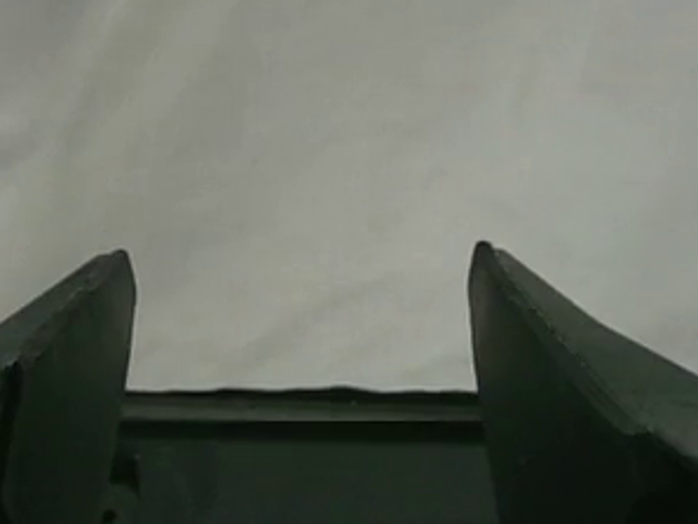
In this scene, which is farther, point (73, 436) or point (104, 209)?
point (104, 209)

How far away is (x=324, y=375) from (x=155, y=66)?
123mm

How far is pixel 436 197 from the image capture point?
0.940 ft

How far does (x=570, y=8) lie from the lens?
0.867ft

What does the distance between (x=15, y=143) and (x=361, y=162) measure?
0.099 metres

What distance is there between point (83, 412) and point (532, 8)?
191 millimetres

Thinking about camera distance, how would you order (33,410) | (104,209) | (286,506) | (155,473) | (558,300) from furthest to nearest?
(286,506) > (155,473) > (104,209) > (558,300) > (33,410)

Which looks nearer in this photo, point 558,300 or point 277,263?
point 558,300

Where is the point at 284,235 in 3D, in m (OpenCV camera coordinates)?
(-0.020, -0.008, 0.278)

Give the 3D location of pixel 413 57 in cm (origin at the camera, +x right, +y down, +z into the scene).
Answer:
(1.8, -5.9, 25.9)

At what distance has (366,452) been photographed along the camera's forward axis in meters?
0.334

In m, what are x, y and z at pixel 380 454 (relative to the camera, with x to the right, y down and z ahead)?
(0.011, 0.068, 0.336)

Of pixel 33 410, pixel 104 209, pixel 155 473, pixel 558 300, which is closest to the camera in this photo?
pixel 33 410

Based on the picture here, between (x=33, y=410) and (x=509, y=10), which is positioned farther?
(x=509, y=10)

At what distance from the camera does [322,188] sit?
27.3 cm

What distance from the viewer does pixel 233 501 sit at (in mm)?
327

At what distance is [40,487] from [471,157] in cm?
20.2

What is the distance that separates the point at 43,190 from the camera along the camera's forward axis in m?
0.249

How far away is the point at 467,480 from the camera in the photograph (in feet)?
1.162

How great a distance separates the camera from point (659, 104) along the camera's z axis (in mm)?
291

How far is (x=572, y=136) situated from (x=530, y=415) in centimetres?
19.0

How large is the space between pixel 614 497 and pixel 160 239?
20.1 centimetres

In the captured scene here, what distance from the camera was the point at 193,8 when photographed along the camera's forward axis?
233 mm
